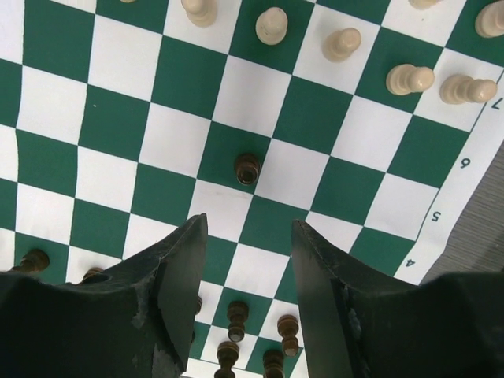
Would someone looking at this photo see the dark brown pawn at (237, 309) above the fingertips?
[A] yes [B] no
[B]
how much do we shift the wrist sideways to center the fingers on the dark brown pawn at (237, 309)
Left: 0.3 inches.
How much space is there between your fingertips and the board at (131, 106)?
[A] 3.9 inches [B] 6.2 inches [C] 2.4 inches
[A]
